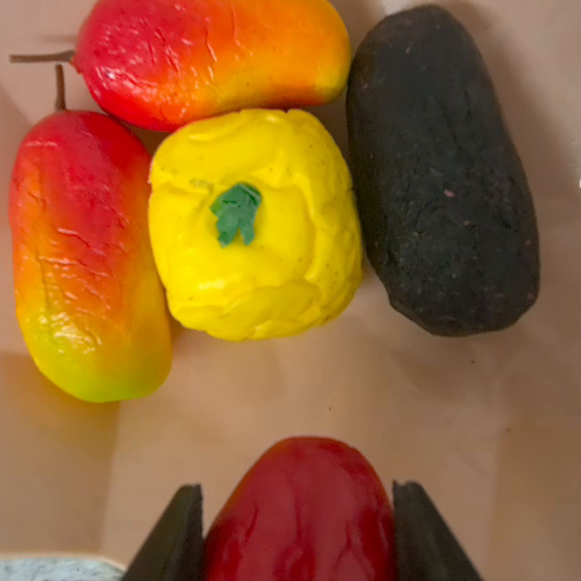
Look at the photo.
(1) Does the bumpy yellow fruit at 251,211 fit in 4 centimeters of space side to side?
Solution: no
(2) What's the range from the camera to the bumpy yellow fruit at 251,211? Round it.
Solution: 12 centimeters
